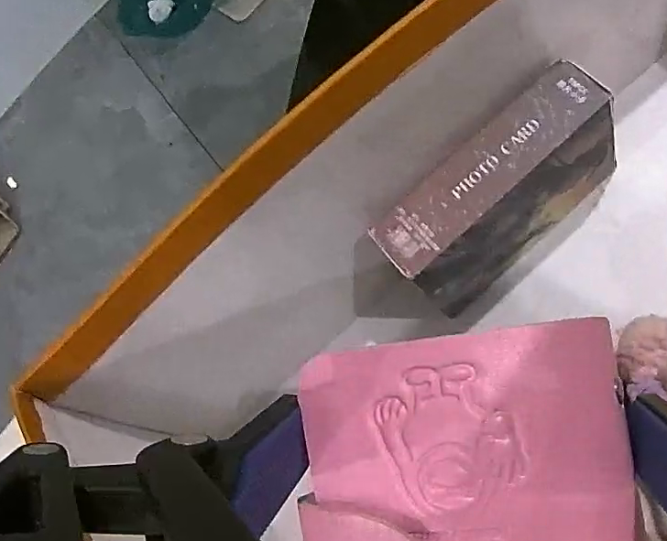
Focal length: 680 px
(1) Identify the one closer to the camera: pixel x=648, y=226 or pixel x=133, y=42.
1. pixel x=133, y=42 2. pixel x=648, y=226
Solution: 2
(2) Which one's nearer, pixel x=552, y=314 or pixel x=321, y=55?
1. pixel x=552, y=314 2. pixel x=321, y=55
Solution: 1
(3) Pixel x=29, y=150 nearer to the lens than pixel x=279, y=281?
1. Yes 2. No
Solution: 2
(4) Tell me the distance between the camera and pixel x=611, y=158.
1. 0.209 m 2. 0.099 m
Solution: 1
(5) So how far is pixel x=133, y=42 from pixel x=321, y=55?
1. 0.855 m 2. 2.196 m 3. 1.370 m
Solution: 1
(6) How far from pixel x=611, y=158 is pixel x=279, y=281?
1. 0.215 m 2. 0.114 m
Solution: 2
(7) How far is pixel x=552, y=314 to pixel x=29, y=150?
1. 1.437 m 2. 0.830 m
Solution: 1
